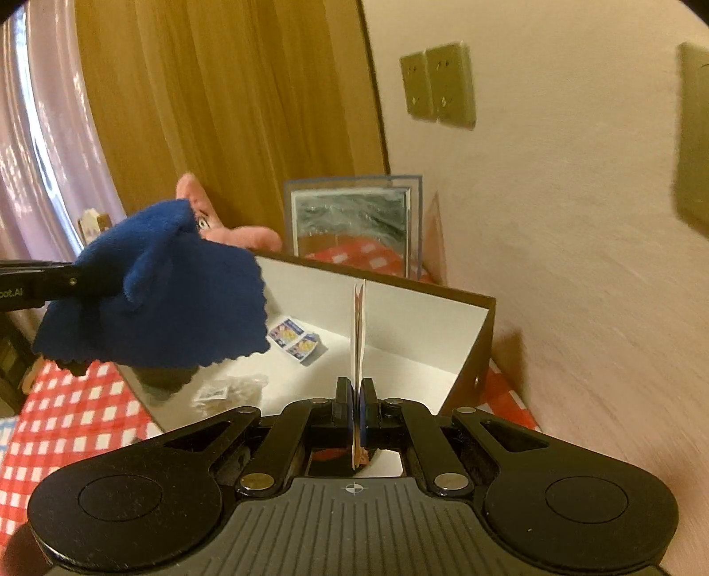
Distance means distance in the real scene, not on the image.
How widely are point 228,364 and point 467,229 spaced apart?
35.4 centimetres

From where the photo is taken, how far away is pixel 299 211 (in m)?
0.48

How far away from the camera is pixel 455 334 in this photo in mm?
306

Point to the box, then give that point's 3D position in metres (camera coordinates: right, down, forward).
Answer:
[485, 306], at (0.116, 0.001, 0.266)

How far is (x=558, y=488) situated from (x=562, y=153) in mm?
212

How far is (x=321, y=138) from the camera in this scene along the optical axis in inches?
20.43

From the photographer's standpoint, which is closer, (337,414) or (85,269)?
(337,414)

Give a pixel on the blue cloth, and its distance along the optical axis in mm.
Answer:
(155, 301), 197 mm

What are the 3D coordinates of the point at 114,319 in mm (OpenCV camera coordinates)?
(-156, 9, 181)

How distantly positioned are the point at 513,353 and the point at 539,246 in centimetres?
12.7

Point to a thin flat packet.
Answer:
[359,328]

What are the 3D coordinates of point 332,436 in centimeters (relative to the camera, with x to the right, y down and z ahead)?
(-0.5, 3.7, 8.9)

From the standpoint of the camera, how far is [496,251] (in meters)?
0.31

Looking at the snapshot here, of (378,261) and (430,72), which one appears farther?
(378,261)

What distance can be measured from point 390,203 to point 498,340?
21.8cm

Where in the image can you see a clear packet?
(231,388)

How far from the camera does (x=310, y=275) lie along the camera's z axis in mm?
391

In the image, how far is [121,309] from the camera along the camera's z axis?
18.2 cm

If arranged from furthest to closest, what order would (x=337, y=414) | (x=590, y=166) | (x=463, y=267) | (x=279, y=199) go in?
(x=279, y=199)
(x=463, y=267)
(x=590, y=166)
(x=337, y=414)

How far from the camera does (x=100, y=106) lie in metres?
0.38

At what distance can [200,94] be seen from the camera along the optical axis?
1.398ft
